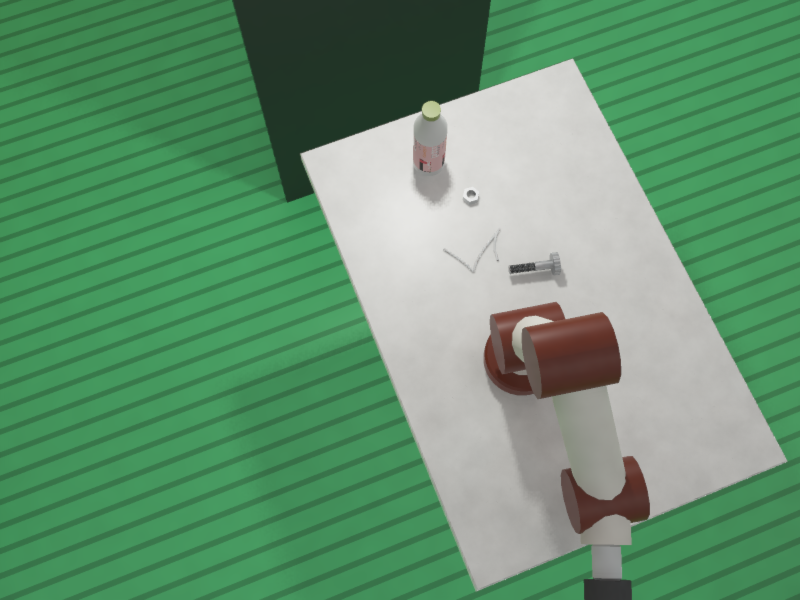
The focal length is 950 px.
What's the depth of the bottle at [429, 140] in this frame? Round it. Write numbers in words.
one hundred fifty-seven centimetres
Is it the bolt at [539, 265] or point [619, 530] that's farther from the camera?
the bolt at [539, 265]
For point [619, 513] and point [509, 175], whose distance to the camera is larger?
point [509, 175]
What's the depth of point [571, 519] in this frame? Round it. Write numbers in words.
one hundred forty centimetres
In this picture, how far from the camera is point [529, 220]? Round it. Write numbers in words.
one hundred sixty-six centimetres
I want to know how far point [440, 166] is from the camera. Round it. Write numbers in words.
one hundred sixty-seven centimetres
